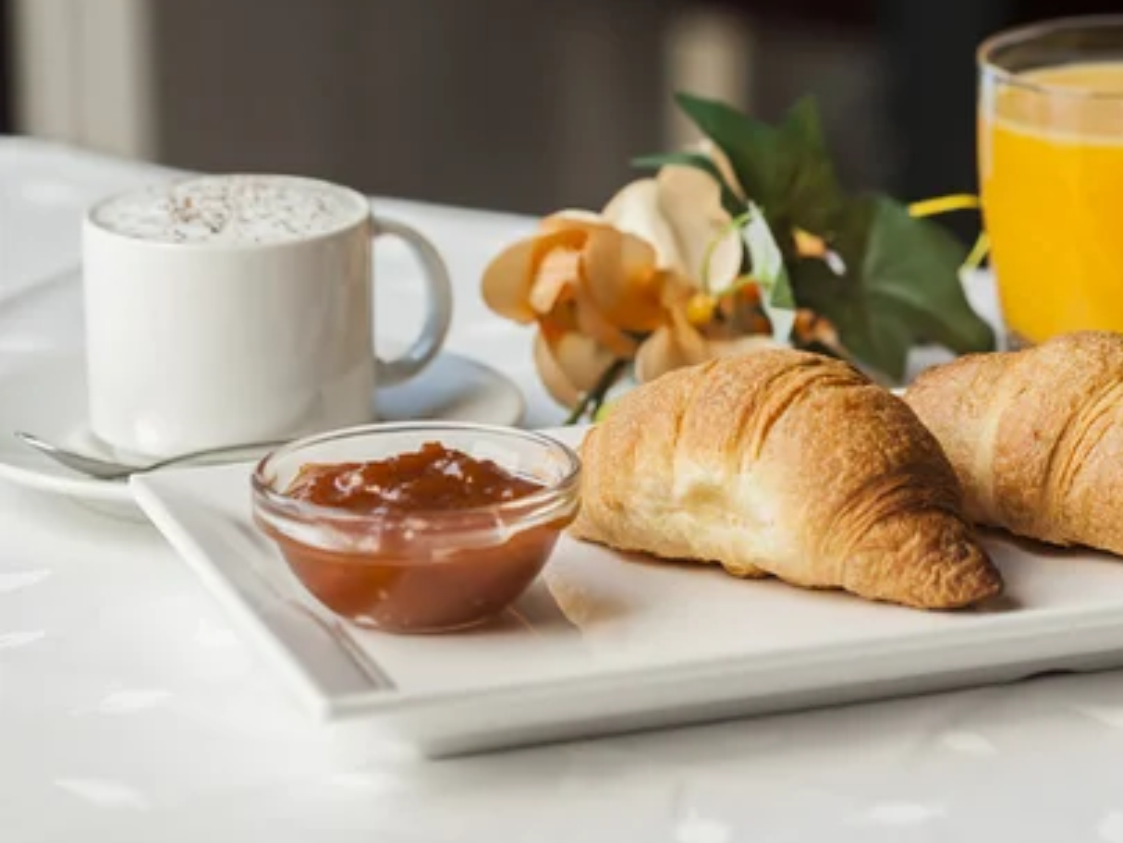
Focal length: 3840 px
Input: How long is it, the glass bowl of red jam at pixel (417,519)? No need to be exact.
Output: 69 mm.
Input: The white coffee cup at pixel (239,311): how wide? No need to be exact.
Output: 67 mm.
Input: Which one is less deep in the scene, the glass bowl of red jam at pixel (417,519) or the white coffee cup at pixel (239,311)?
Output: The glass bowl of red jam.
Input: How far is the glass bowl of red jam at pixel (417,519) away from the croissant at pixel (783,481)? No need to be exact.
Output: 83 mm.
